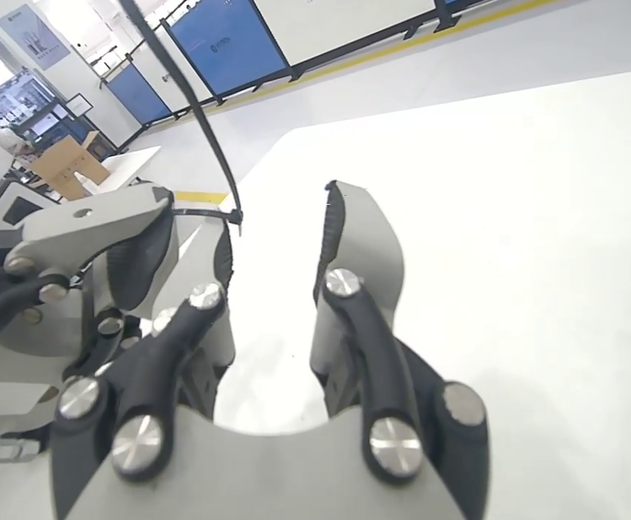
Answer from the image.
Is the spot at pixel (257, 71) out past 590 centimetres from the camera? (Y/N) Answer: N
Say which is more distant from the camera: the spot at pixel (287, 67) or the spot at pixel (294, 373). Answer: the spot at pixel (287, 67)
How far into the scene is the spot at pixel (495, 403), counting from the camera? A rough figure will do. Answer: 23 centimetres or so.
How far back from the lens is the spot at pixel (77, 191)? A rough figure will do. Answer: Its depth is about 135 centimetres.
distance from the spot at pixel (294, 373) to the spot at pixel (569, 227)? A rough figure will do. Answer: Roughly 25 centimetres.
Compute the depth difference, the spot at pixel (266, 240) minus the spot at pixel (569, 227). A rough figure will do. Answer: by 18 centimetres
